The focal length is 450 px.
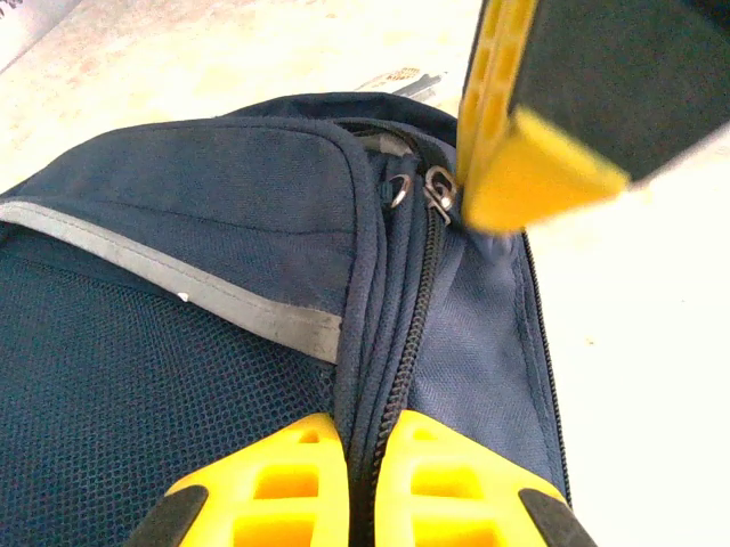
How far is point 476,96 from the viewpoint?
5.10 inches

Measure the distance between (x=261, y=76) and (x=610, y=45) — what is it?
14.96 inches

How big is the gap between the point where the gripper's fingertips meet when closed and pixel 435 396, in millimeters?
26

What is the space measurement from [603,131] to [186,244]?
11.1 centimetres

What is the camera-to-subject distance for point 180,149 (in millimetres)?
153

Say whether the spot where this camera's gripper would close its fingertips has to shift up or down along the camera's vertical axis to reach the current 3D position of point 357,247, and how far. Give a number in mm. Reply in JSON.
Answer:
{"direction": "up", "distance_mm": 41}

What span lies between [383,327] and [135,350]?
7.9 cm

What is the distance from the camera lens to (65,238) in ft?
0.495

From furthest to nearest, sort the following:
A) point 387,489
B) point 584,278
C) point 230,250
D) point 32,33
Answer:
point 32,33
point 584,278
point 230,250
point 387,489

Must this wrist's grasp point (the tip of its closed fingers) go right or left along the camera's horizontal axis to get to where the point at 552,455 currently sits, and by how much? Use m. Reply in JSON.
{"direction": "right", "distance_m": 0.056}

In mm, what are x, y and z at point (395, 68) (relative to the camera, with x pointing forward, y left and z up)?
(381, -32, 178)

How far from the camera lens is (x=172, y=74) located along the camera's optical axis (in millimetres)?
443

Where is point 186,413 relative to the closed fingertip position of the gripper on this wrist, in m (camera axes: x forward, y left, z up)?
(0.018, 0.044, 0.000)

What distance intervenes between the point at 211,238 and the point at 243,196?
1.6 cm

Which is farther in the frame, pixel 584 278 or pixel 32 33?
pixel 32 33

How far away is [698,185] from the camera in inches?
10.15

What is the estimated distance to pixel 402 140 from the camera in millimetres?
128

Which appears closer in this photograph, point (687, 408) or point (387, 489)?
point (387, 489)

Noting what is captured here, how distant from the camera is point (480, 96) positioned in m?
0.125

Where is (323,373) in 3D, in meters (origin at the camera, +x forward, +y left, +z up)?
(0.107, 0.008, -0.023)

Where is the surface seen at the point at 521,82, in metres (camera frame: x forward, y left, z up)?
(0.092, -0.034, 0.040)

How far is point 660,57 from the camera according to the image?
0.278 ft

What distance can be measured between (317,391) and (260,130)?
82mm

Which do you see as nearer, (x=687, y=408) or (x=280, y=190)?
(x=280, y=190)

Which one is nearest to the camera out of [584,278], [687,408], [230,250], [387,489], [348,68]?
[387,489]

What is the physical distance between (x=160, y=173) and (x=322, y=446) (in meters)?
0.117

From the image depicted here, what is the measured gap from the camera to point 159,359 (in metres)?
0.123
